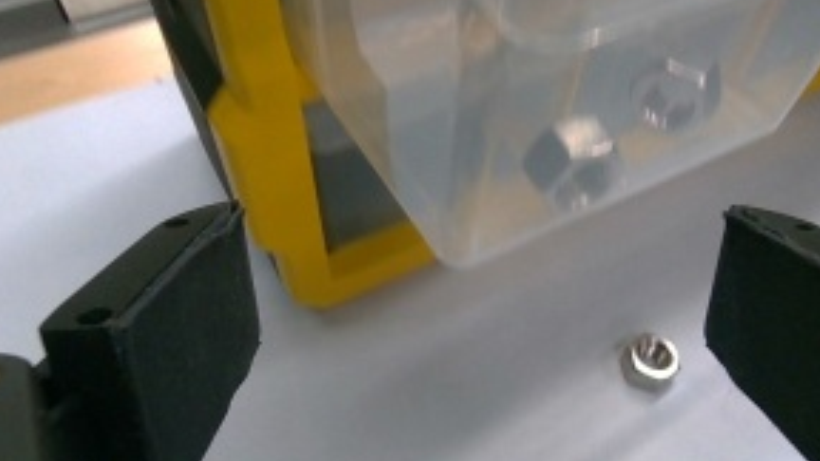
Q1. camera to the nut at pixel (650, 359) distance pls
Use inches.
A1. It's about 10.3 inches away.

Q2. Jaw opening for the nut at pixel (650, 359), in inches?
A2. The nut at pixel (650, 359): about 0.9 inches.

